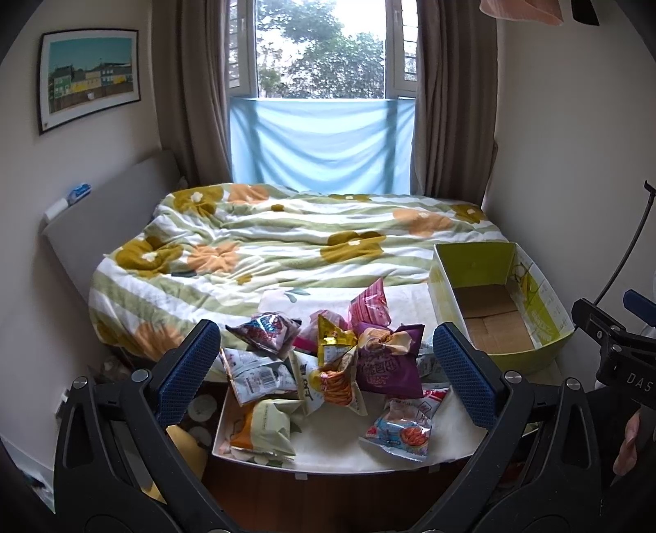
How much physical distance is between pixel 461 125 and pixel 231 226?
4.938ft

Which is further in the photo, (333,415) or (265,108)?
(265,108)

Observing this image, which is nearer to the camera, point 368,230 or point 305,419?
point 305,419

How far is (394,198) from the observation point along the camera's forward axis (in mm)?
1458

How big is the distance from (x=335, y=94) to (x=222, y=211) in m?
0.99

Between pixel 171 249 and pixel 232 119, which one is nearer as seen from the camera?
pixel 171 249

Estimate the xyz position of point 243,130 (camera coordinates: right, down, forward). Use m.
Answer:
(-0.561, -0.800, 1.472)

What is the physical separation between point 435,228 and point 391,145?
0.70 metres

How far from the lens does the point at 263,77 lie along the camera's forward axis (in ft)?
4.18

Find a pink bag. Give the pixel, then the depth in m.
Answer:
[368, 302], 0.485 m

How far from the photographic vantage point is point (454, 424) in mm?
327

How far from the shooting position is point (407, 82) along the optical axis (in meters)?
1.27

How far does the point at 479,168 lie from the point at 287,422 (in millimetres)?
1743

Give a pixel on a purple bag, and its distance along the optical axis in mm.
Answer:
[387,366], 363 mm

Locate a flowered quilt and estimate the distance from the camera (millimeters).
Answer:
[287, 245], 1129 millimeters

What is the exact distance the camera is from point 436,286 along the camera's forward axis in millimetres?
540

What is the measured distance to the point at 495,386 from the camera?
0.06 metres

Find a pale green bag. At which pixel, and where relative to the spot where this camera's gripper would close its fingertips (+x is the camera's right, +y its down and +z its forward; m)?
(268,425), offset (-0.092, 0.238, 0.186)

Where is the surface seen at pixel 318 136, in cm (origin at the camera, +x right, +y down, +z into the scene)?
(-5.9, -74.3, 152.1)

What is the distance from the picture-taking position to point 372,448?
1.030 ft

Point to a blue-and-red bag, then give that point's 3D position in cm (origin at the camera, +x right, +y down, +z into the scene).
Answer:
(399, 427), at (10.8, 26.6, 29.9)

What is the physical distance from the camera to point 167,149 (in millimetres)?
1305
